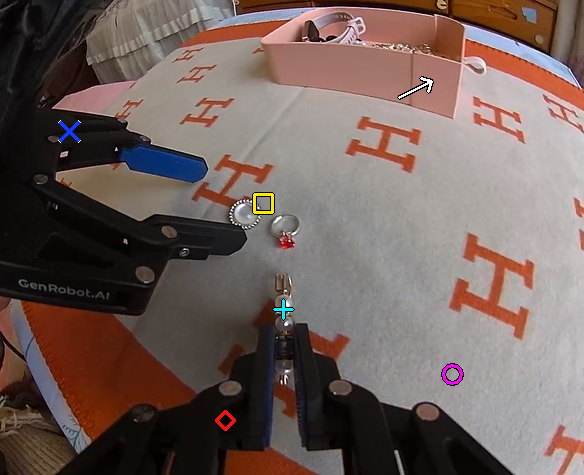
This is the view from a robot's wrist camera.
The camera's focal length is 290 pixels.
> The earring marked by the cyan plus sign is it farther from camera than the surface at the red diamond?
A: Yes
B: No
A
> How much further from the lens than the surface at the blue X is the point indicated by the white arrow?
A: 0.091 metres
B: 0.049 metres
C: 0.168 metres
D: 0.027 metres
B
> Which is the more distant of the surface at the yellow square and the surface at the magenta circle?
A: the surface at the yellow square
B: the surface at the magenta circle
A
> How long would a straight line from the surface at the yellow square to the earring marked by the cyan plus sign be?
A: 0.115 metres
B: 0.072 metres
B
